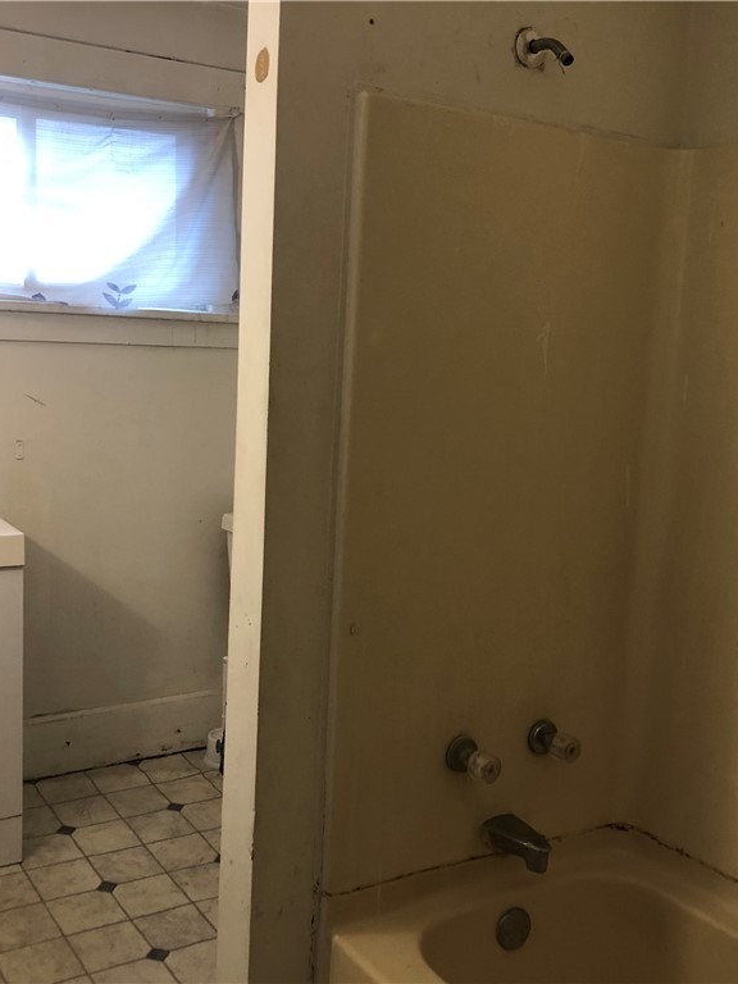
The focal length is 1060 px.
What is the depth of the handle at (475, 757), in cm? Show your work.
Edges: (445, 749), (501, 766)
Actual span ≈ 11.3 cm
Apparent span = √((501 − 445)² + (766 − 749)²) = 59 px
Depth = focal length × actual span ÷ apparent span = 1060 × 11.3 ÷ 59 = 203.0 cm
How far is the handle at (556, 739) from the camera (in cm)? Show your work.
Edges: (527, 733), (581, 746)
Actual span ≈ 11.4 cm
Apparent span = √((581 − 527)² + (746 − 733)²) = 56 px
Depth = focal length × actual span ÷ apparent span = 1060 × 11.4 ÷ 56 = 215.8 cm
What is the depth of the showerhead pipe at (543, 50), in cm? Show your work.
Edges: (513, 40), (572, 65)
Actual span ≈ 11.2 cm
Apparent span = √((572 − 513)² + (65 − 40)²) = 64 px
Depth = focal length × actual span ÷ apparent span = 1060 × 11.2 ÷ 64 = 185.5 cm
